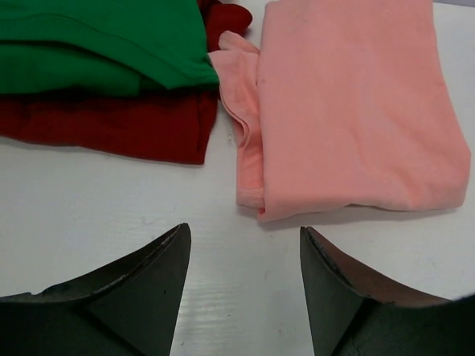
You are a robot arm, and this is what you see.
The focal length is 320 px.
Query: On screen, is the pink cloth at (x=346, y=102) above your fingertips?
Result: yes
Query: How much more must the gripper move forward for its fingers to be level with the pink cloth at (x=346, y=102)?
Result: 15.6 cm
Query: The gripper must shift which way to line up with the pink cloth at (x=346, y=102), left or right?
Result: right
